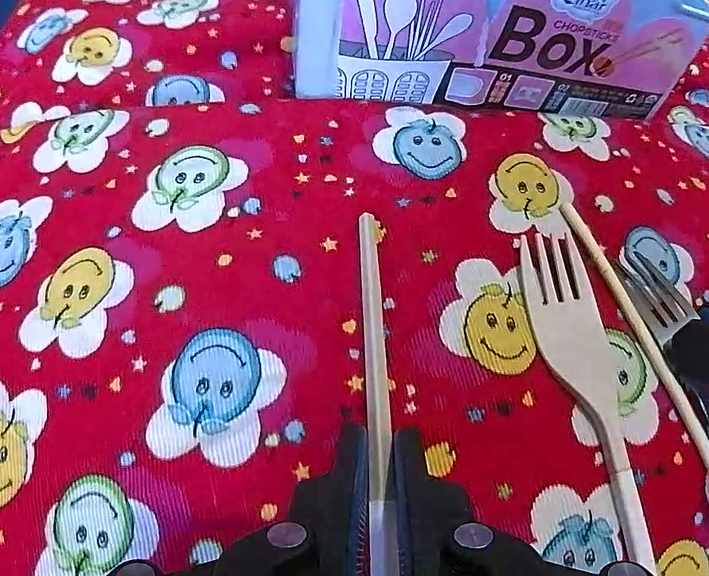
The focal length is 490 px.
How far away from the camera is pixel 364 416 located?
12.9 cm

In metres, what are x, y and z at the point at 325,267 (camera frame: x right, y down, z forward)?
(-0.009, -0.006, 0.149)

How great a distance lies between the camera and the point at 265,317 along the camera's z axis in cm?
14.0

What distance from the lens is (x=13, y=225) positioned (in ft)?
0.481

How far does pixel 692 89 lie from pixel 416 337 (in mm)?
280

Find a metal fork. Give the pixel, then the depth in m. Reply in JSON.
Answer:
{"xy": [662, 301], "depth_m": 0.150}

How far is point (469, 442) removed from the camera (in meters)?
0.127

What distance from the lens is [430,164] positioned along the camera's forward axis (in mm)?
172

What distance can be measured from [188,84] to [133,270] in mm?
104

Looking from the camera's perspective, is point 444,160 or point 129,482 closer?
point 129,482

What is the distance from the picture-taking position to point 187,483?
0.116 meters

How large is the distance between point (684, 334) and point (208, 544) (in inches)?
6.14

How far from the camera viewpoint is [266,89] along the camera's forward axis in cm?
20.8

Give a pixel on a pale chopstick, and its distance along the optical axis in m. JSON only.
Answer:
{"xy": [373, 325], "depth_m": 0.140}

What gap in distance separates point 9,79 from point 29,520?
0.209m

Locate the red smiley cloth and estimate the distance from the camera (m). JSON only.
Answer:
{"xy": [157, 246], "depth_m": 0.148}

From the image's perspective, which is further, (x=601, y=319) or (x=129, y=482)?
(x=601, y=319)

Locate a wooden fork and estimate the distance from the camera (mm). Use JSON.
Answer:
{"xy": [570, 325], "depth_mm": 144}

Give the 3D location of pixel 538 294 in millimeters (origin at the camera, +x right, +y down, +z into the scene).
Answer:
(58, 2, 149)

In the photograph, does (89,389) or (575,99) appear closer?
(89,389)

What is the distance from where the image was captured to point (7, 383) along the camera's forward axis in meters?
0.122
